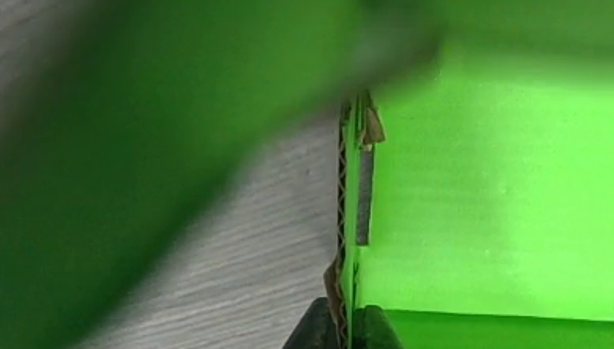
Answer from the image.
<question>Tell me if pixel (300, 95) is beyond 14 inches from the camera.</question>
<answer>no</answer>
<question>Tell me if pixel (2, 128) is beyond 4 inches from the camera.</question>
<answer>yes</answer>
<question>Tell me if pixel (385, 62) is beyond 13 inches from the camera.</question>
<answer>no</answer>
